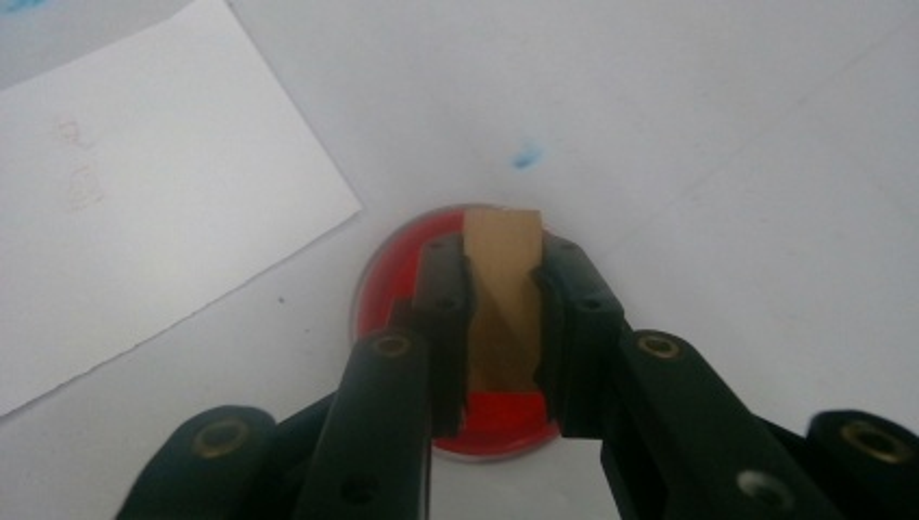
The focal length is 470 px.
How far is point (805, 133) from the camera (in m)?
0.20
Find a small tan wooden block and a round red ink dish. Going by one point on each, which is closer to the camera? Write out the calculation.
Small tan wooden block: at (501, 232), depth ≈ 9.7 cm
Round red ink dish: at (506, 430), depth ≈ 13.7 cm
Comparison: 9.7 < 13.7
Closer to the camera: small tan wooden block
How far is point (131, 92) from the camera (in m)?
0.17
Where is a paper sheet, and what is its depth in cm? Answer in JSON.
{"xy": [174, 185], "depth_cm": 15.8}
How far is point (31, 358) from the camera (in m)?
0.14
